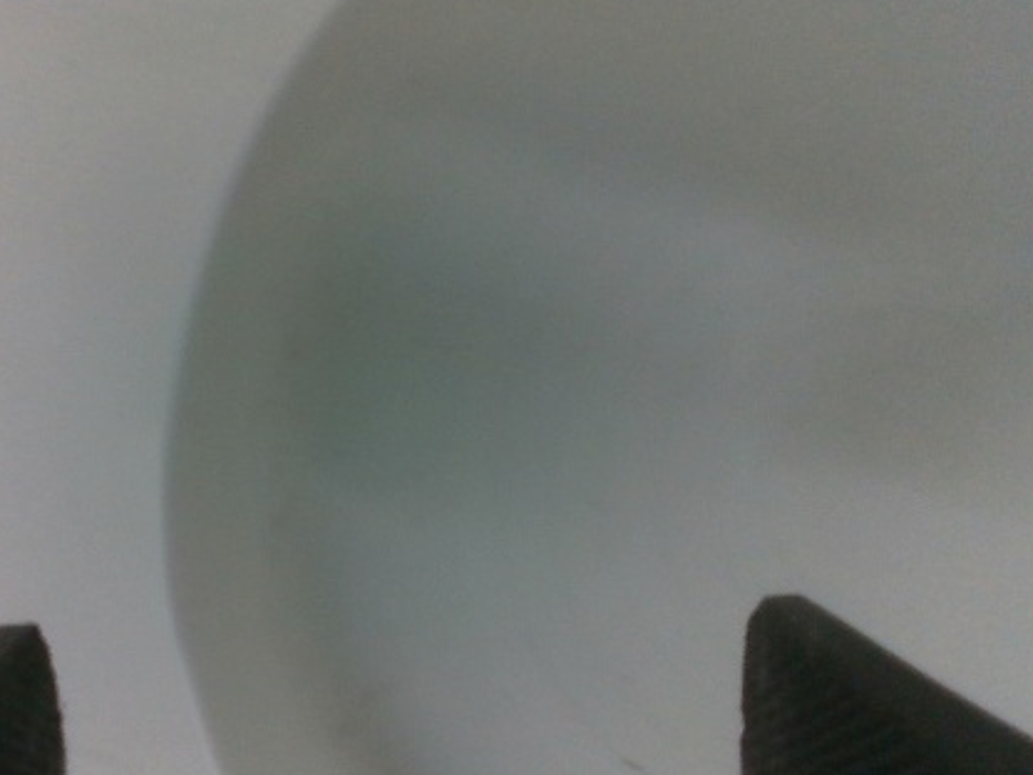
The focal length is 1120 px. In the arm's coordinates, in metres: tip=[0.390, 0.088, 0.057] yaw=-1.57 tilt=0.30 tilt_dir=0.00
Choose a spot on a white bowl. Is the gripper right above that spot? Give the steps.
White bowl: pixel (681, 324)
Going straight down, the gripper lands at: (413, 603)
Offset right in the picture ≈ 0.038 m
Offset up in the picture ≈ 0.037 m
Picture right, in the arm's axes = (cos(yaw), sin(yaw)) = (cos(-1.57), sin(-1.57)) = (0.001, -1.000)
Picture up, in the arm's axes = (-sin(yaw), cos(yaw)) = (1.000, 0.001)
Move = offset right × picture right + offset up × picture up = 0.038 × (0.001, -1.000) + 0.037 × (1.000, 0.001) = (0.037, -0.038) m
Target = tip + move = (0.390, 0.088) + (0.037, -0.038) = (0.427, 0.050) m
Distance to move = √(0.037² + (-0.038)²) = 0.053 m
Lined up (within 0.02 m)? 0.053 ≥ 0.02, so no
